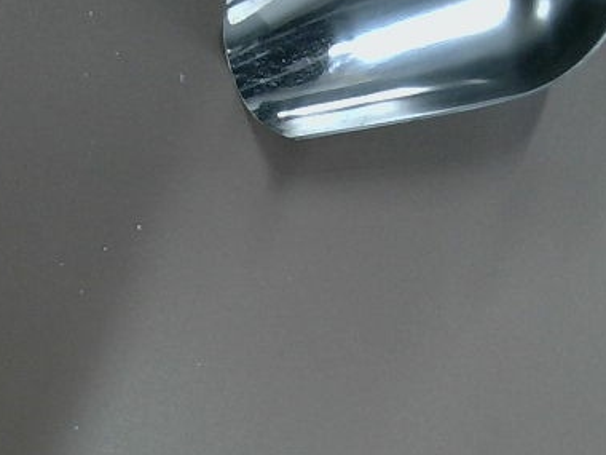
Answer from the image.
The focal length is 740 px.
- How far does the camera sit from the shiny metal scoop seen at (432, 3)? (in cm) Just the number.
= 27.9
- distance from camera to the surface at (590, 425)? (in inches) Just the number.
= 12.3
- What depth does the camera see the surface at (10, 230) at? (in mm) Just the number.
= 292
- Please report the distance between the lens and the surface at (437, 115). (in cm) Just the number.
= 30.5
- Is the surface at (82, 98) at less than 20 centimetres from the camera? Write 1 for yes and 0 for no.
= 0
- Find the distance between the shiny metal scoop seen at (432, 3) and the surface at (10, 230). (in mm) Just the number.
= 186
